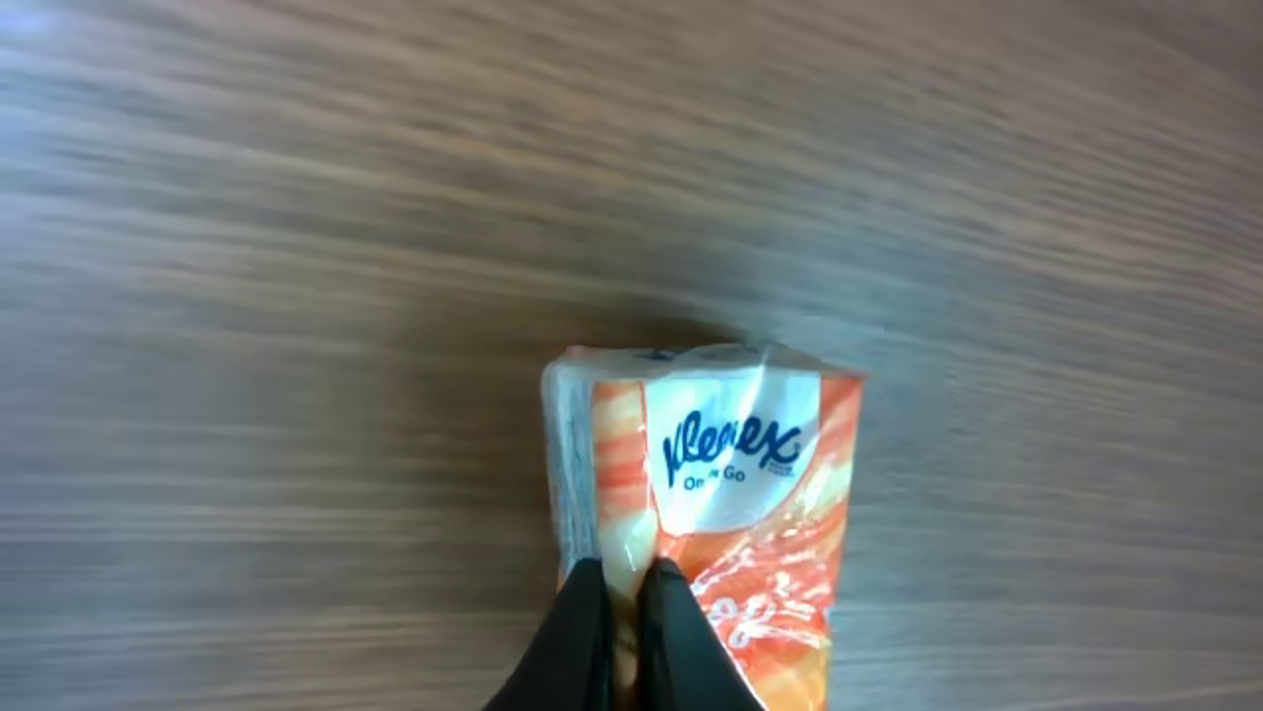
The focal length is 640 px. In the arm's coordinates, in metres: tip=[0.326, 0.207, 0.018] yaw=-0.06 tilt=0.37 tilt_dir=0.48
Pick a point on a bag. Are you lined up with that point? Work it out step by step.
Bag: at (703, 433)
Going straight down, the gripper lands at: (576, 501)
Offset right in the image ≈ 0.011 m
Offset up in the image ≈ 0.024 m
Image right, in the arm's axes = (cos(yaw), sin(yaw)) = (cos(-0.06), sin(-0.06)) = (0.998, -0.060)
Image up, in the arm's axes = (-sin(yaw), cos(yaw)) = (0.060, 0.998)
Move = offset right × image right + offset up × image up = 0.011 × (0.998, -0.060) + 0.024 × (0.060, 0.998) = (0.012, 0.023) m
New position = tip + move = (0.326, 0.207) + (0.012, 0.023) = (0.338, 0.230) m
Length of the move = √(0.012² + 0.023²) = 0.026 m
Lined up (within 0.02 m)? 0.026 ≥ 0.02, so no
